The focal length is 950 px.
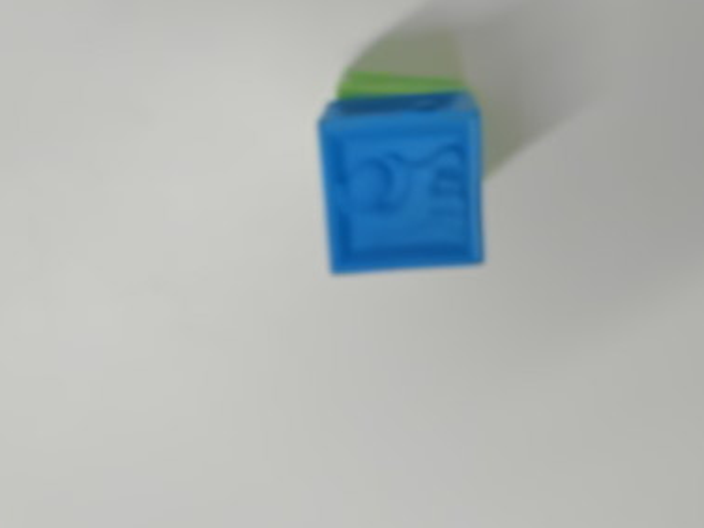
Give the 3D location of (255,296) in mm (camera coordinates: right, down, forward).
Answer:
(-44, 15, 439)

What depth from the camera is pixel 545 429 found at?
17.73 inches

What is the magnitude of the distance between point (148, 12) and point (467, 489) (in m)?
0.265

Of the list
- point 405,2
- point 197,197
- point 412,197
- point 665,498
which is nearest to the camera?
point 412,197

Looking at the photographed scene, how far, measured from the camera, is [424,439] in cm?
45.5

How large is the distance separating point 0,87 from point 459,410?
252mm

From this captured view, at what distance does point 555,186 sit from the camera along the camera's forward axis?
41.8 cm

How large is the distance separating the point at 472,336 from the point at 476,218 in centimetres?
13.1

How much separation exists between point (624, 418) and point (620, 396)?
0.039 ft

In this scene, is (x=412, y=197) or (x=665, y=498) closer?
(x=412, y=197)

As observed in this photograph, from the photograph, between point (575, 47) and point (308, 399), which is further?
point (308, 399)

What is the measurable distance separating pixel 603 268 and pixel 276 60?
6.79 inches

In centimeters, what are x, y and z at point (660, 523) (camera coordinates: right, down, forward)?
(15.2, 12.8, 46.2)

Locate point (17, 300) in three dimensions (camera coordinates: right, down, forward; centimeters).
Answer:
(-15.4, 1.7, 44.5)

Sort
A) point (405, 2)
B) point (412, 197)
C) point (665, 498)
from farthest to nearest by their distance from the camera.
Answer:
point (665, 498), point (405, 2), point (412, 197)

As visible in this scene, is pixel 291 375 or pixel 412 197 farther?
pixel 291 375

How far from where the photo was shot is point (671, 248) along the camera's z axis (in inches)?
16.64

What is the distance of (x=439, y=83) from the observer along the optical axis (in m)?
0.400

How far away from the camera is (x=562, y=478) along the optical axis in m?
0.457

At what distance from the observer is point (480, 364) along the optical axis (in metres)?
0.443

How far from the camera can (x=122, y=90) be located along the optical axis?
16.37 inches

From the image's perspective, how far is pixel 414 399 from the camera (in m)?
0.449

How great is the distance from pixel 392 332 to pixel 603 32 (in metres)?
0.161
